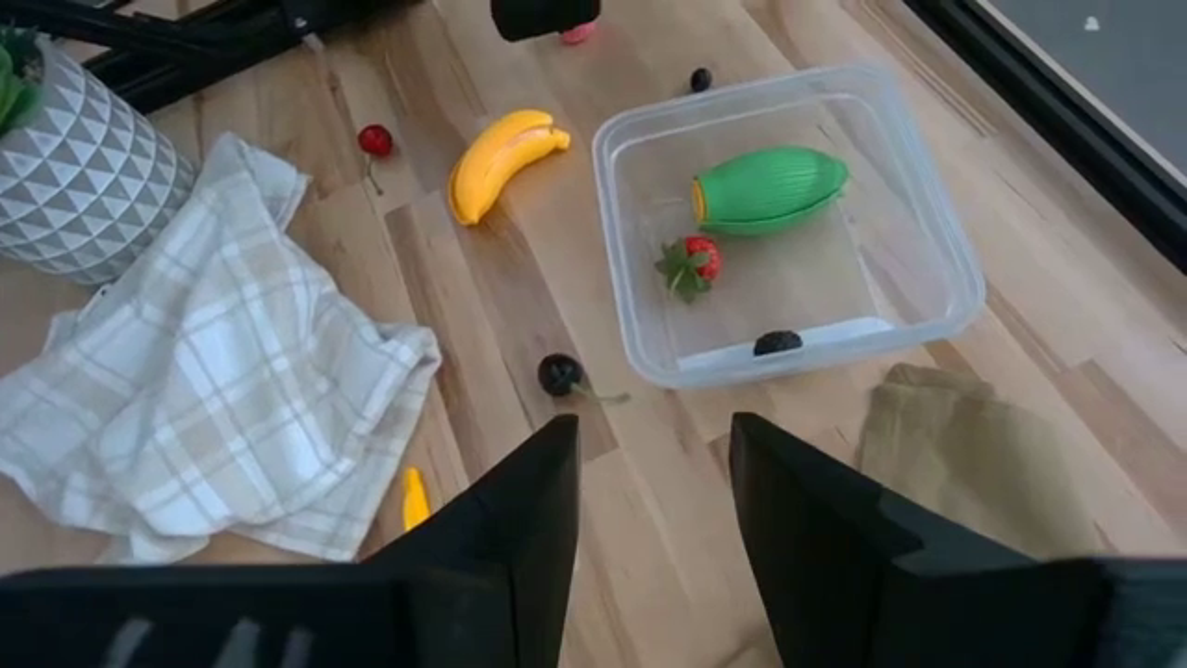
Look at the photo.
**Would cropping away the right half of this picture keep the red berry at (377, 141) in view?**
yes

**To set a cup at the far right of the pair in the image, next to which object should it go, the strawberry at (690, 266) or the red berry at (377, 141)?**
the strawberry

